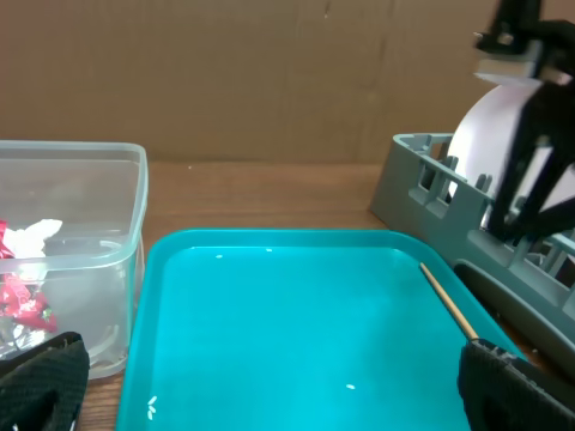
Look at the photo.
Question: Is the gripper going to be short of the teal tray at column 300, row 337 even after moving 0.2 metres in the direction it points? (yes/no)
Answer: No

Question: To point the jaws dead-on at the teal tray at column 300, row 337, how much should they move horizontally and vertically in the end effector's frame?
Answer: 0.020 metres to the right; 0.155 metres down

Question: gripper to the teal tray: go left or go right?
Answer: right

